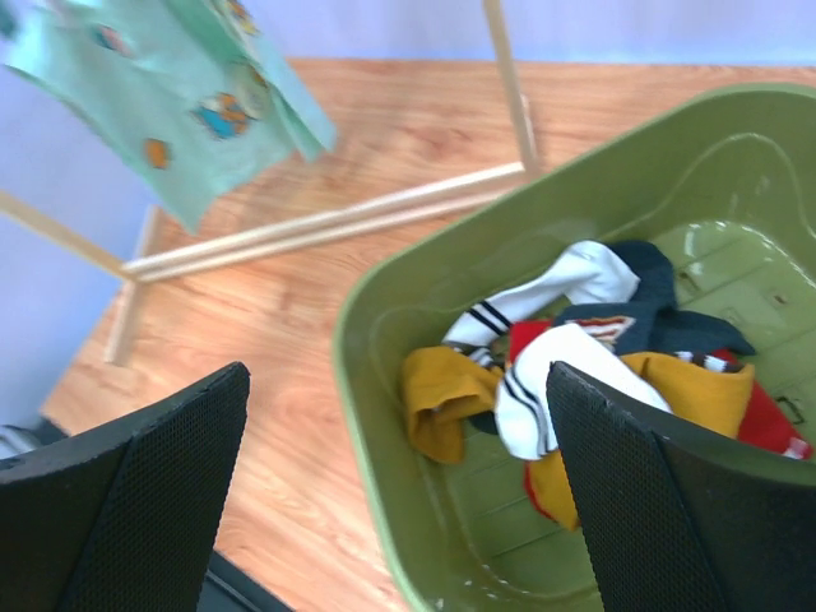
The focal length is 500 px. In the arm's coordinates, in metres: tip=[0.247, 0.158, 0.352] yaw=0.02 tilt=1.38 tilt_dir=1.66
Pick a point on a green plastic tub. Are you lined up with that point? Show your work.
Green plastic tub: pixel (367, 383)
Where the gripper would land if lowered straight down: (535, 491)
Gap right in the image ≈ -0.107 m
Gap up in the image ≈ 0.078 m
Image right, in the arm's axes = (cos(yaw), sin(yaw)) = (cos(0.02), sin(0.02)) = (1.000, 0.020)
Image up, in the arm's axes = (-sin(yaw), cos(yaw)) = (-0.020, 1.000)
Move = gap right * image right + gap up * image up = -0.107 * (1.000, 0.020) + 0.078 * (-0.020, 1.000) = (-0.109, 0.076) m
New position = tip + move = (0.247, 0.158) + (-0.109, 0.076) = (0.138, 0.234) m
Length of the move = sqrt((-0.109)^2 + 0.076^2) = 0.133 m
Lined up (within 0.02 m)? 0.133 >= 0.02, so no
